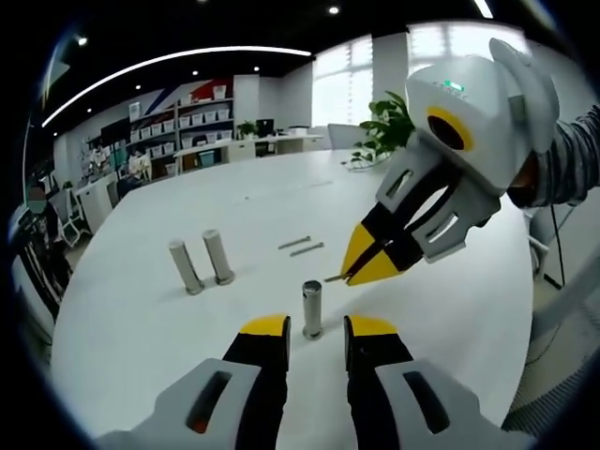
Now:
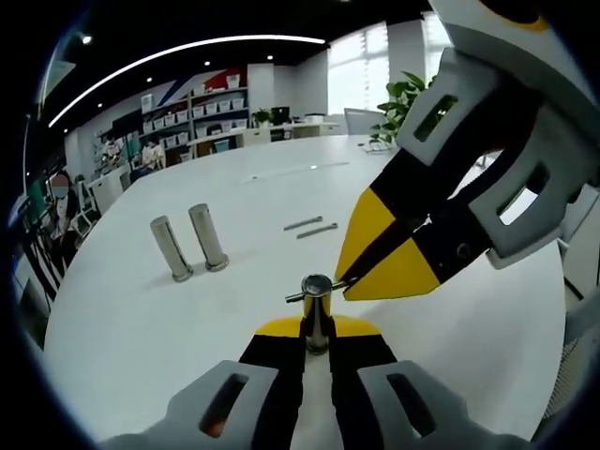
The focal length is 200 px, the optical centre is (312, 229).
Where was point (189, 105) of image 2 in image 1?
[176, 115]
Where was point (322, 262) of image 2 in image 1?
[312, 275]
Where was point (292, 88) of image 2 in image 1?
[277, 100]
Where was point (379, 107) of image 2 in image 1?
[361, 125]
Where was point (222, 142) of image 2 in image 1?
[207, 153]
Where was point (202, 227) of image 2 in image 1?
[214, 249]
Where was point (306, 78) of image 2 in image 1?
[290, 90]
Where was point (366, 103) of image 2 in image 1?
[349, 116]
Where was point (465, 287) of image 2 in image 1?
[431, 292]
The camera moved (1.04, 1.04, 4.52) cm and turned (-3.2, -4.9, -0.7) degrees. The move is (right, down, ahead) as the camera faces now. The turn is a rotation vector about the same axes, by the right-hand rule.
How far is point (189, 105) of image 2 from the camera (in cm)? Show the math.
In image 1: (176, 115)
Lens distortion: too large to triangulate
Estimated depth ≈ 325.1 cm
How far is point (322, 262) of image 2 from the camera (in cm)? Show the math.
In image 1: (312, 275)
Lens distortion: small
Without the rotation = (312, 275) rotated by (3.2, 4.9, 0.7) degrees = (329, 264)
Disparity in x = 329 - 322 = 7 px, too small to triangulate
Estimated depth ≈ 19.1 cm
